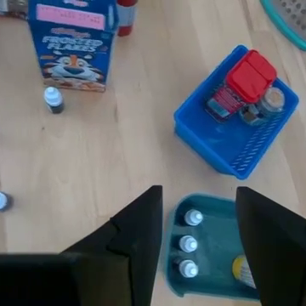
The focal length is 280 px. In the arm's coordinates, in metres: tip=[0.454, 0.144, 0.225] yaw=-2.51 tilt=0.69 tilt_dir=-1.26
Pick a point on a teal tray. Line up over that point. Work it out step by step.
Teal tray: at (212, 246)
Where the gripper would land: (134, 221)
Offset right in the picture ≈ 0.099 m
Offset up in the picture ≈ -0.029 m
Picture right, in the arm's axes = (cos(yaw), sin(yaw)) = (cos(-2.51), sin(-2.51)) = (-0.807, -0.590)
Picture up, in the arm's axes = (-sin(yaw), cos(yaw)) = (0.590, -0.807)
Move = offset right × picture right + offset up × picture up = 0.099 × (-0.807, -0.590) + (-0.029) × (0.590, -0.807) = (-0.097, -0.035) m
Target = tip + move = (0.454, 0.144) + (-0.097, -0.035) = (0.357, 0.109) m
Length of the move = √((-0.097)² + (-0.035)²) = 0.103 m
Lined up before moving (within 0.02 m)? 0.103 ≥ 0.02, so no
